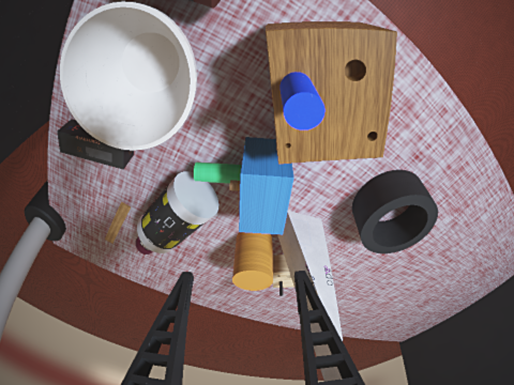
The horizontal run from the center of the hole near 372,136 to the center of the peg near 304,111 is 6.9 cm.
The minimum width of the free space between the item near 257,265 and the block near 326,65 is 15.7 cm.
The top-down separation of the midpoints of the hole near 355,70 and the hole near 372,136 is 5.3 cm.
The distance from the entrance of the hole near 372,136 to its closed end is 1.0 cm.
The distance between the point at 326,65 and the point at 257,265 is 23.8 cm.
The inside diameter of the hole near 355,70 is 1.5 cm.
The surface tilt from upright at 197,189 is 0 degrees.
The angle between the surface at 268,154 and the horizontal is 90 degrees.
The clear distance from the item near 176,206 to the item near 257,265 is 6.4 cm.
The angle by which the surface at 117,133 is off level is 75 degrees.
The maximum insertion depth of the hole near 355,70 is 1.3 cm.
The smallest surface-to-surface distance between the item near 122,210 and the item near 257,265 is 15.7 cm.
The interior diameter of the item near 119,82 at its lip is 11.4 cm.
